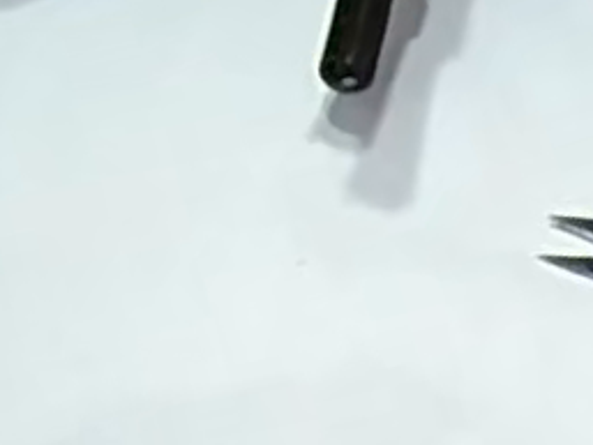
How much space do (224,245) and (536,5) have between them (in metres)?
0.15

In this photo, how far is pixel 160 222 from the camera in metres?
0.46

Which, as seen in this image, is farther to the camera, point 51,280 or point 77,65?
point 77,65

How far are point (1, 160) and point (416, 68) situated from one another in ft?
0.45

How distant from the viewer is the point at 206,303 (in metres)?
0.44

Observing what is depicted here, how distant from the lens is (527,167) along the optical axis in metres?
0.46

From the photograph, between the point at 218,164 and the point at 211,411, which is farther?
the point at 218,164

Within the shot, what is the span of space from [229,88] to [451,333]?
0.12 metres

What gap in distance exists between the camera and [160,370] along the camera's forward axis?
0.42m

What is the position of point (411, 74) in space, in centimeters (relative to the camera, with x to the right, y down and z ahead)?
(3.8, -4.9, 48.7)

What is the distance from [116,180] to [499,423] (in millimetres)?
144

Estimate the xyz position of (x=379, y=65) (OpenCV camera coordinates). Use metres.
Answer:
(0.028, -0.052, 0.491)

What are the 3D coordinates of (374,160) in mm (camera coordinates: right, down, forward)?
(25, -20, 468)

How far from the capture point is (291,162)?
0.47 metres

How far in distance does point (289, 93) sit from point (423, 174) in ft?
0.18

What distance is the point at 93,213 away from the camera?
1.501ft

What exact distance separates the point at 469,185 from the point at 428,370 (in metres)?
0.07

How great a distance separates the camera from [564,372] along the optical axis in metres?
0.41

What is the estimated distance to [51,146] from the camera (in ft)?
1.56

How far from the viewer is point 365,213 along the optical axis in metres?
0.46
